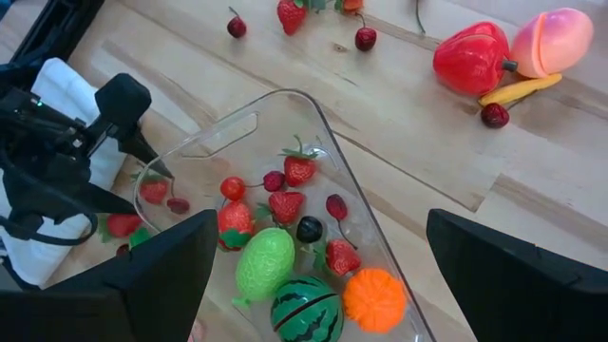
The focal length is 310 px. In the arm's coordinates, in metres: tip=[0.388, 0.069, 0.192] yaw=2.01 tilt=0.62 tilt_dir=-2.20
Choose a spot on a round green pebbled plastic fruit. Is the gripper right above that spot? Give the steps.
Round green pebbled plastic fruit: at (307, 313)
Where the gripper would land: (381, 222)
Error right in the picture ≈ -0.053 m
Error up in the picture ≈ -0.070 m
Picture right, in the arm's axes = (cos(yaw), sin(yaw)) = (cos(2.01), sin(2.01)) = (-0.425, 0.905)
Picture up, in the arm's axes = (-sin(yaw), cos(yaw)) = (-0.905, -0.425)
Move = error right × picture right + error up × picture up = -0.053 × (-0.425, 0.905) + (-0.070) × (-0.905, -0.425) = (0.086, -0.018) m
Target = tip + move = (0.388, 0.069) + (0.086, -0.018) = (0.474, 0.051) m
Length of the move = √(0.086² + (-0.018)²) = 0.088 m
Lined up (within 0.02 m)? 0.088 ≥ 0.02, so no
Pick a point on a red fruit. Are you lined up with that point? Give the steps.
Red fruit: at (292, 14)
Where the gripper would land: (381, 222)
Error right in the picture ≈ -0.084 m
Error up in the picture ≈ 0.223 m
Picture right, in the arm's axes = (cos(yaw), sin(yaw)) = (cos(2.01), sin(2.01)) = (-0.425, 0.905)
Picture up, in the arm's axes = (-sin(yaw), cos(yaw)) = (-0.905, -0.425)
Move = error right × picture right + error up × picture up = -0.084 × (-0.425, 0.905) + 0.223 × (-0.905, -0.425) = (-0.166, -0.171) m
Target = tip + move = (0.388, 0.069) + (-0.166, -0.171) = (0.222, -0.102) m
Length of the move = √((-0.166)² + (-0.171)²) = 0.238 m
Lined up (within 0.02 m)? 0.238 ≥ 0.02, so no
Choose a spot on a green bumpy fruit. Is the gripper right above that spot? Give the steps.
Green bumpy fruit: at (264, 266)
Where the gripper would land: (381, 222)
Error right in the picture ≈ -0.097 m
Error up in the picture ≈ -0.039 m
Picture right, in the arm's axes = (cos(yaw), sin(yaw)) = (cos(2.01), sin(2.01)) = (-0.425, 0.905)
Picture up, in the arm's axes = (-sin(yaw), cos(yaw)) = (-0.905, -0.425)
Move = error right × picture right + error up × picture up = -0.097 × (-0.425, 0.905) + (-0.039) × (-0.905, -0.425) = (0.077, -0.071) m
Target = tip + move = (0.388, 0.069) + (0.077, -0.071) = (0.465, -0.002) m
Length of the move = √(0.077² + (-0.071)²) = 0.105 m
Lined up (within 0.02 m)? 0.105 ≥ 0.02, so no
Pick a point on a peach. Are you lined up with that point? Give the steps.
Peach: at (552, 42)
Where the gripper would land: (381, 222)
Error right in the picture ≈ 0.142 m
Error up in the picture ≈ 0.143 m
Picture right, in the arm's axes = (cos(yaw), sin(yaw)) = (cos(2.01), sin(2.01)) = (-0.425, 0.905)
Picture up, in the arm's axes = (-sin(yaw), cos(yaw)) = (-0.905, -0.425)
Move = error right × picture right + error up × picture up = 0.142 × (-0.425, 0.905) + 0.143 × (-0.905, -0.425) = (-0.190, 0.068) m
Target = tip + move = (0.388, 0.069) + (-0.190, 0.068) = (0.198, 0.137) m
Length of the move = √((-0.190)² + 0.068²) = 0.202 m
Lined up (within 0.02 m)? 0.202 ≥ 0.02, so no
